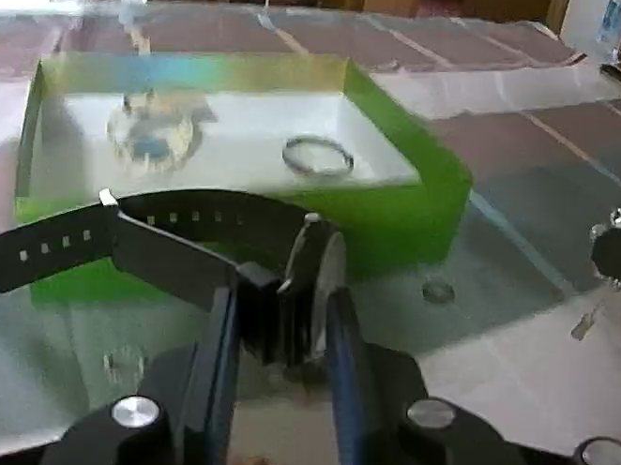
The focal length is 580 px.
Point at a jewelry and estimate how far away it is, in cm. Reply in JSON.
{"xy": [312, 157], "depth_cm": 49.2}
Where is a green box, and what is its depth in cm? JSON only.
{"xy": [390, 224], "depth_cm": 34.8}
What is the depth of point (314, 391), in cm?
28.3
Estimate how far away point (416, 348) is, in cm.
31.9
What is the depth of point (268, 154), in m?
0.49
